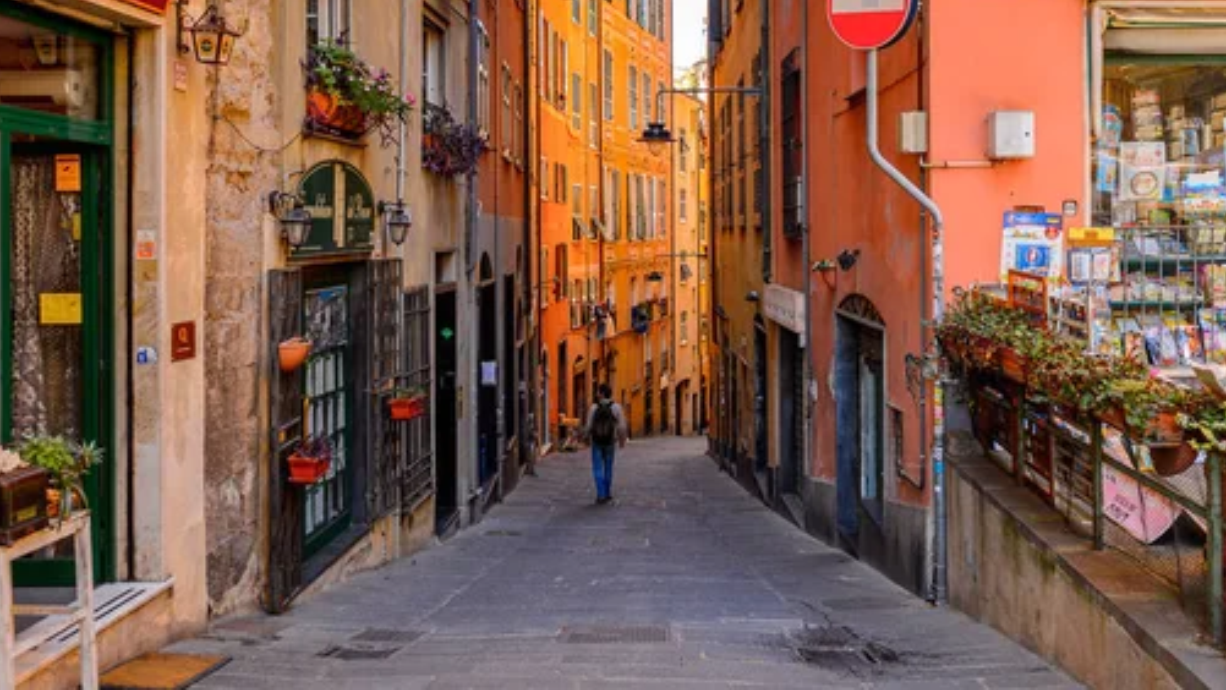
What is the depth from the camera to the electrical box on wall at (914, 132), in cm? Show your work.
Edge pixels: (912, 110), (913, 155)
Real span across the view ~ 30.6 cm
Span in the image = sqrt((913 - 912)**2 + (155 - 110)**2) = 45 px
Focal length ~ 1310 px
Depth = focal length * real span / span in the image = 1310 * 30.6 / 45 = 890.8 cm
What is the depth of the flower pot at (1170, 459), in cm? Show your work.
Edge pixels: (1150, 456), (1198, 452)
Real span across the view ~ 20.1 cm
Span in the image = sqrt((1198 - 1150)**2 + (456 - 452)**2) = 48 px
Depth = focal length * real span / span in the image = 1310 * 20.1 / 48 = 548.6 cm
